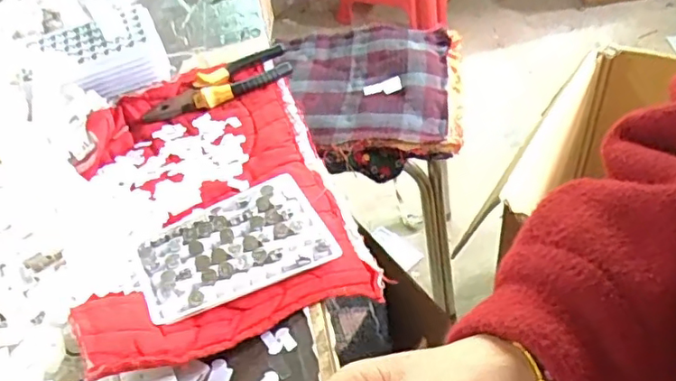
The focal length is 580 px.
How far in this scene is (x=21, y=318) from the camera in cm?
38.2

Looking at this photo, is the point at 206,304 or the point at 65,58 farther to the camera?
the point at 65,58

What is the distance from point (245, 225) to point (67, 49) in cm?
27.3

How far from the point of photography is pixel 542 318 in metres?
0.242

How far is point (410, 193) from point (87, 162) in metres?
0.934

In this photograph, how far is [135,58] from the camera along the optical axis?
0.527 m

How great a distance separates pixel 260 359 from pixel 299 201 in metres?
0.124

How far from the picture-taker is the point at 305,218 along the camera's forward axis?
41.9cm

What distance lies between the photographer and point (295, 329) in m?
0.369

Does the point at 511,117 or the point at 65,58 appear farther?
the point at 511,117

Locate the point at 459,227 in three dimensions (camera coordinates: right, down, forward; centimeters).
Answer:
(33.5, 10.3, 161.7)

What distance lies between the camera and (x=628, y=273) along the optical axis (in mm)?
252

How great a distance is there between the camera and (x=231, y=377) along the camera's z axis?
1.155 feet

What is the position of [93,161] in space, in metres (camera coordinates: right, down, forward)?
(-0.205, -0.025, 0.484)

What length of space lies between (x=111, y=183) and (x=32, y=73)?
0.456ft

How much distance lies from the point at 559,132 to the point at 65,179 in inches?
26.52

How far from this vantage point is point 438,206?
976mm

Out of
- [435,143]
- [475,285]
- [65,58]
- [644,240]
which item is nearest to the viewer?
[644,240]

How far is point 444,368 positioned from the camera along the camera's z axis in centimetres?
22.8

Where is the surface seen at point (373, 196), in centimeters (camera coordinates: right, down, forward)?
(8.3, 1.4, 138.9)

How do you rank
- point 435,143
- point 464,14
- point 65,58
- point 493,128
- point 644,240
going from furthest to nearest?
point 464,14 > point 493,128 > point 435,143 > point 65,58 > point 644,240

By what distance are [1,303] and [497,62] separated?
153.2 cm

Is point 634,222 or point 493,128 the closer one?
point 634,222
